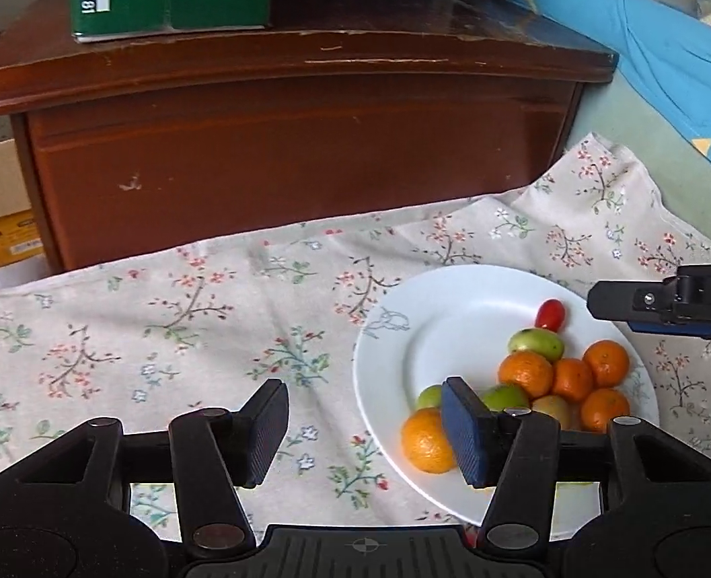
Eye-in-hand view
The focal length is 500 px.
- What's the z-distance of the white plate near (433, 335) from the camera?
- 32.6 centimeters
- What's the z-distance of the orange near (426, 441) from the camera?
- 23.4 centimeters
- What's the z-distance of the floral cloth near (130, 335) from the camera?
- 29.7 centimeters
- What's the z-distance of the brown wooden cabinet near (285, 107) from the camera?
- 30.6 centimeters
- What's the z-distance of the point at (609, 179) from the camera?
- 38.6 centimeters
